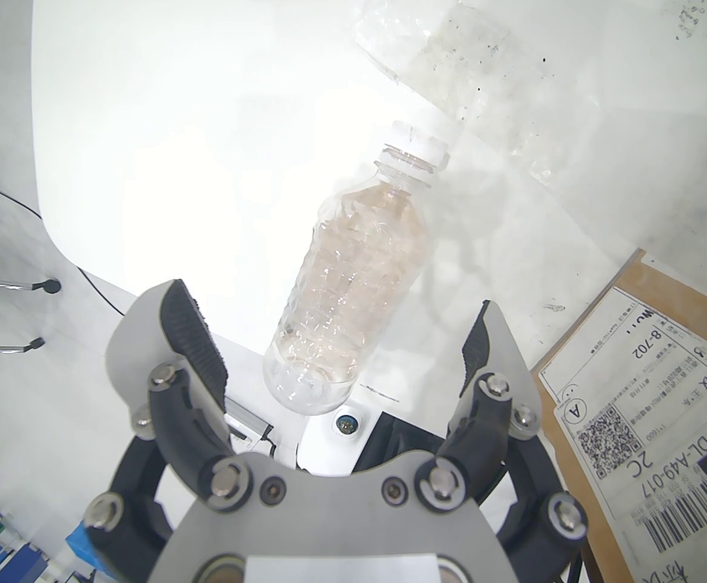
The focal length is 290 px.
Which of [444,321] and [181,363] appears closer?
[181,363]

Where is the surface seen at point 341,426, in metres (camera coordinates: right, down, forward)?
(-0.029, 0.319, 0.676)

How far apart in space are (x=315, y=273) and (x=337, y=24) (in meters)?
0.137

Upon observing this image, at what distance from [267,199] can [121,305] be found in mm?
1304

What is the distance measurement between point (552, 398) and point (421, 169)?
0.166 metres

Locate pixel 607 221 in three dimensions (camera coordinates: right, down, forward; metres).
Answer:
(0.148, -0.041, 0.167)

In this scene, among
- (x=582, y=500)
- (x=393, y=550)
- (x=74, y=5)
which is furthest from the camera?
(x=74, y=5)

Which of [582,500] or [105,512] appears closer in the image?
[105,512]

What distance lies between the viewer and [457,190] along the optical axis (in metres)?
0.174

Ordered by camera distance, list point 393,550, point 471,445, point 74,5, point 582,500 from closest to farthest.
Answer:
point 393,550
point 471,445
point 582,500
point 74,5

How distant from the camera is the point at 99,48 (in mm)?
169

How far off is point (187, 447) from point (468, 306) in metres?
0.186

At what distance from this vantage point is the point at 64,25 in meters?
0.164

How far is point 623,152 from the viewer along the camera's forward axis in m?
0.151

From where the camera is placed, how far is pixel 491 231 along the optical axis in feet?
0.594

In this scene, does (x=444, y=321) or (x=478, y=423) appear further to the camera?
(x=444, y=321)

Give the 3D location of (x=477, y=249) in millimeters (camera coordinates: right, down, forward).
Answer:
(80, -27, 187)

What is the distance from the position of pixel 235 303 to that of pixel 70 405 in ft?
6.906

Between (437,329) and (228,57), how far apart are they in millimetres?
226

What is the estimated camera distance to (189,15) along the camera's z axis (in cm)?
15.5

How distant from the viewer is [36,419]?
1.657m

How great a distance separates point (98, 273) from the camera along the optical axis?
0.840ft

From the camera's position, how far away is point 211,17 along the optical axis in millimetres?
154
